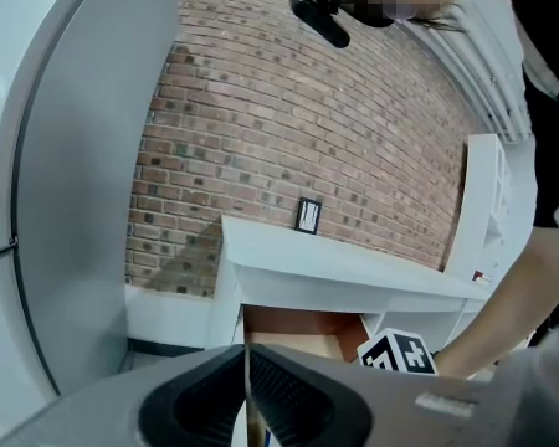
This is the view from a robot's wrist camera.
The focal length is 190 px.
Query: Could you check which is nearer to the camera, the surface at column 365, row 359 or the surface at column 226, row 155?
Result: the surface at column 365, row 359
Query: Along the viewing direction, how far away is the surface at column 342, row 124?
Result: 0.902 m
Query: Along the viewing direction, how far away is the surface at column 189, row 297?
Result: 0.744 m
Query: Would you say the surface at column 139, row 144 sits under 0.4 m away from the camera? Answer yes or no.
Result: no
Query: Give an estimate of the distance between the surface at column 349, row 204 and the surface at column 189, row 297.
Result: 0.913 m
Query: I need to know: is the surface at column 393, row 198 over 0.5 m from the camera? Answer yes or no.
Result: yes
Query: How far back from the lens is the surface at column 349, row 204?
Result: 0.968 m
